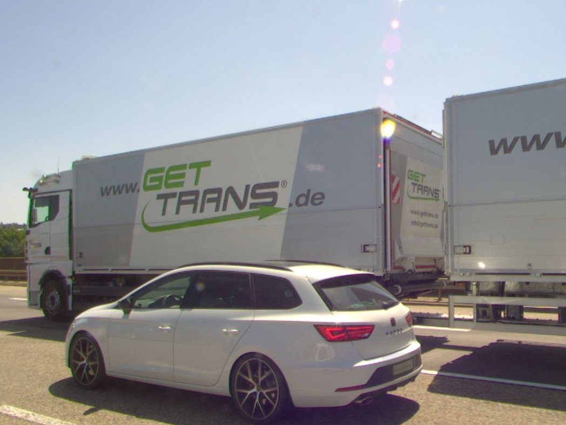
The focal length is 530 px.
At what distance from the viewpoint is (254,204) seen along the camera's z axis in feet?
31.7

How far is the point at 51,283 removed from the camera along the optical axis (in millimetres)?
13688

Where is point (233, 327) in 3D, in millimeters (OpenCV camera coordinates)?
(-446, 1029, 5039)

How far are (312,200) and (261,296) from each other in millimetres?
3775

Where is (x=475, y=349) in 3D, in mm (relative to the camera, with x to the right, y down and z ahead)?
(3020, 2080, 7951)

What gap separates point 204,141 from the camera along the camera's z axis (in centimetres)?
1056

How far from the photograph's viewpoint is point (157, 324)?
5683 mm

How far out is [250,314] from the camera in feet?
16.5

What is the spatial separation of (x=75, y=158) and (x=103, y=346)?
796 centimetres

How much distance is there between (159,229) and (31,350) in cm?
321

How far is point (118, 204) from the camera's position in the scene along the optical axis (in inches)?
478

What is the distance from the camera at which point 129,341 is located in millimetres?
5929

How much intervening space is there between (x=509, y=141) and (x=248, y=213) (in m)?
4.78

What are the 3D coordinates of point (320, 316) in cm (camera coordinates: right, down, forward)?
(33, 87, 458)

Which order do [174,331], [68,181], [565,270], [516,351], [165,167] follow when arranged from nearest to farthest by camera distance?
[174,331] → [565,270] → [516,351] → [165,167] → [68,181]

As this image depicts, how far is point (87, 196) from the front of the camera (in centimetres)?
1290

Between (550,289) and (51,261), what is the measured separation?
38.2 feet

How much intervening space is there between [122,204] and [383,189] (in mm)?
6388

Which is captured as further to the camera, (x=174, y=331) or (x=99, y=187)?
(x=99, y=187)

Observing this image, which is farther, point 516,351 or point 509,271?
point 516,351

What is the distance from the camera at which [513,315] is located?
7.78 metres

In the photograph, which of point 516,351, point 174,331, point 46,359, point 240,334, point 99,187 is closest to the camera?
point 240,334

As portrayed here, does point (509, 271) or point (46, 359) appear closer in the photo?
point (509, 271)
